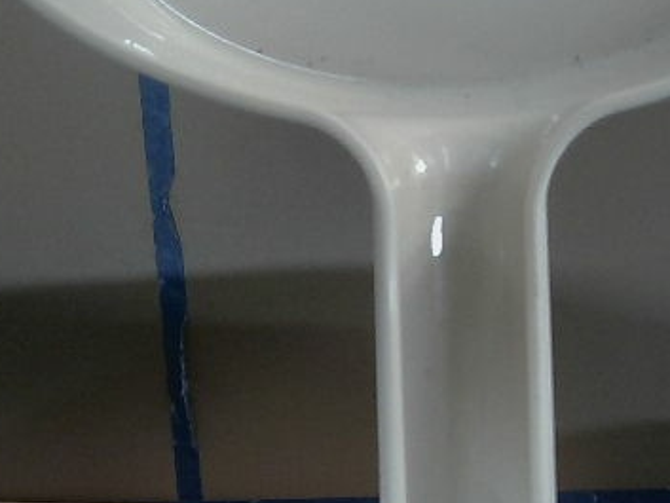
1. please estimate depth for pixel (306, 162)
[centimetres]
30.9 centimetres.
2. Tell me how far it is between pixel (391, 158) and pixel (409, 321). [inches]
1.2 inches.
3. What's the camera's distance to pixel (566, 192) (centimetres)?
30.3 centimetres.
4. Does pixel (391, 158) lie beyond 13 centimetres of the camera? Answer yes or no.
Yes.
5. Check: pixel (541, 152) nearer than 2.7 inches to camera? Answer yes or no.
No.
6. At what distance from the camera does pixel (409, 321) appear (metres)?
0.164 metres.
